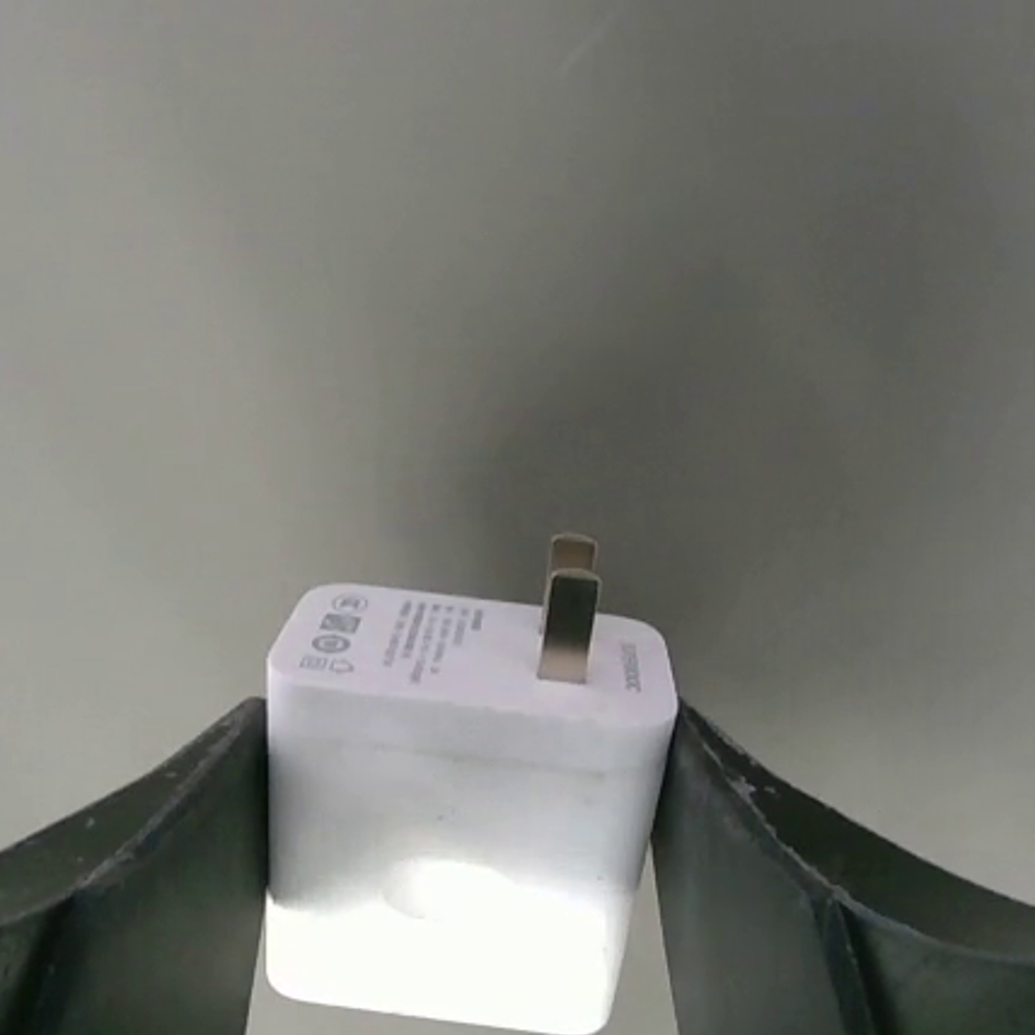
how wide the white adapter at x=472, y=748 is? Approximately 51mm.
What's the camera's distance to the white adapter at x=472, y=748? Approximately 119mm.
